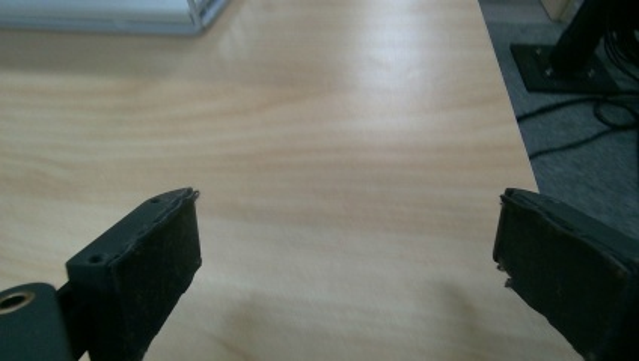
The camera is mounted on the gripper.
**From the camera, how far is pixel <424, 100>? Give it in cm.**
Its depth is about 17.1 cm.

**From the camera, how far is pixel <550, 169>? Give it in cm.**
Its depth is about 98.5 cm.

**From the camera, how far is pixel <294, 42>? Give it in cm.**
Its depth is about 21.3 cm.

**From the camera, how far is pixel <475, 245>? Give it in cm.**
Its depth is about 12.0 cm.

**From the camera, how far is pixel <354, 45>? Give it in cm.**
Its depth is about 20.6 cm.

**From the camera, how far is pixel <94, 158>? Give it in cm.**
Its depth is about 16.0 cm.

